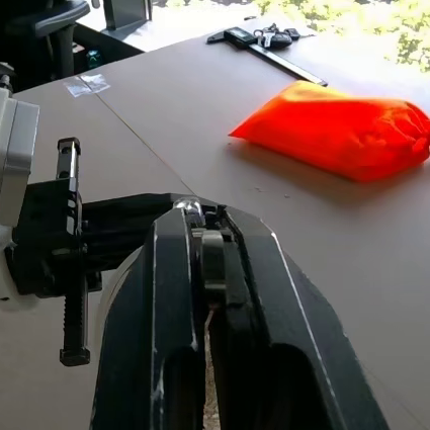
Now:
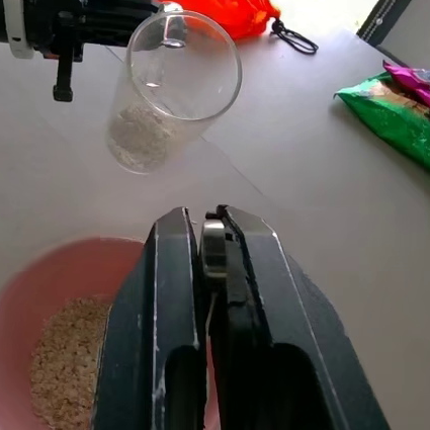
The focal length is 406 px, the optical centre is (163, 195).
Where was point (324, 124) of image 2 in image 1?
out of view
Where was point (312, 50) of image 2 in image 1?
out of view
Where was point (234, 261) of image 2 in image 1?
on the gripper
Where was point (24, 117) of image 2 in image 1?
hidden
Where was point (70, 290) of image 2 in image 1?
out of view
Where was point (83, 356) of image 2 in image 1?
out of view
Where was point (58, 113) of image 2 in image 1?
hidden
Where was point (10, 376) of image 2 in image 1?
out of view
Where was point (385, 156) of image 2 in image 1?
out of view
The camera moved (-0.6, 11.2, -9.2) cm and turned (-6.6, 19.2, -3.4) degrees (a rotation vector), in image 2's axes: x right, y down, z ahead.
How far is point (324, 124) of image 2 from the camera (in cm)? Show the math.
Match in image 1: out of view, so can't triangulate
Estimated depth ≈ 52.3 cm
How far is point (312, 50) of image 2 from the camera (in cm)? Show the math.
Match in image 1: out of view, so can't triangulate
Estimated depth ≈ 65.2 cm
